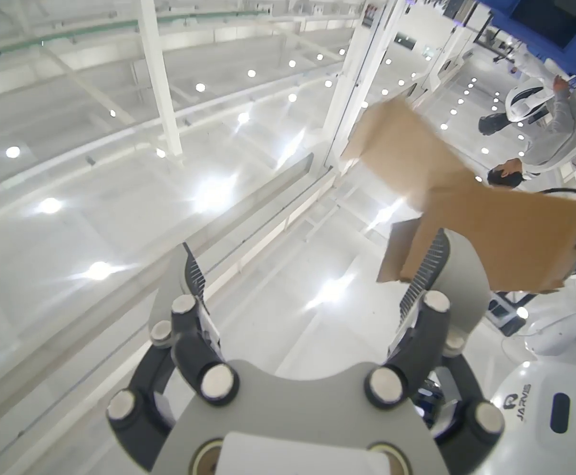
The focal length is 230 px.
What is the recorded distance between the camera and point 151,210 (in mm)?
4114

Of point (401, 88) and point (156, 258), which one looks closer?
point (156, 258)

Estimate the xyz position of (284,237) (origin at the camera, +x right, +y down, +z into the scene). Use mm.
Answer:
(-2, 22, 5084)

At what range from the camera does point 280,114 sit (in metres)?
5.701

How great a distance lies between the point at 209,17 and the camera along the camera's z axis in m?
3.733

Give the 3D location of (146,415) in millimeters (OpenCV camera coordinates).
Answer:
(-41, 51, 65)

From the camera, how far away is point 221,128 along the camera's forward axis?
16.166 feet

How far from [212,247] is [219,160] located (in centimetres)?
182.0

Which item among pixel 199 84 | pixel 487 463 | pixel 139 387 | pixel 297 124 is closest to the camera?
pixel 139 387

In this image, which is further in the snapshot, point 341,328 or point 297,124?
point 297,124

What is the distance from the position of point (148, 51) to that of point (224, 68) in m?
3.190

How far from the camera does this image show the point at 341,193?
222.57 inches

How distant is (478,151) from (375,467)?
7.438 metres

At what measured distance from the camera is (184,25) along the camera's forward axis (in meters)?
3.546

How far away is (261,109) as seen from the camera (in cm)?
545.2

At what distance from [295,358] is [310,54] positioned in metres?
7.350

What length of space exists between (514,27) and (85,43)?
495.8 cm

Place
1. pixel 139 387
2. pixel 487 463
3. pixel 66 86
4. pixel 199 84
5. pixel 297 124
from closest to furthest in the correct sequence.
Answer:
1. pixel 139 387
2. pixel 487 463
3. pixel 66 86
4. pixel 199 84
5. pixel 297 124

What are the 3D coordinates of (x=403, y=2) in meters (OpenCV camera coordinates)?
(2.216, -4.510, 3.922)

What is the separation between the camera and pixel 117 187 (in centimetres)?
384.2

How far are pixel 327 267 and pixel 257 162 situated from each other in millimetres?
2837

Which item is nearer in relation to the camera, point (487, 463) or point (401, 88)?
point (487, 463)

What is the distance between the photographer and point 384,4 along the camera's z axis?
400.7 cm
